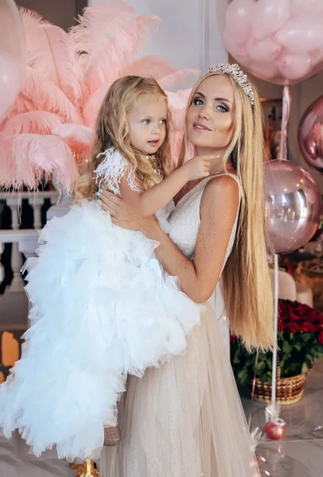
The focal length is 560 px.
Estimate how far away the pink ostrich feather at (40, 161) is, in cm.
204.7
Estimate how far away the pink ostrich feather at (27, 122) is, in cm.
219.5
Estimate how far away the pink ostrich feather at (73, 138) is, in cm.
213.9
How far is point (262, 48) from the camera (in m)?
2.420
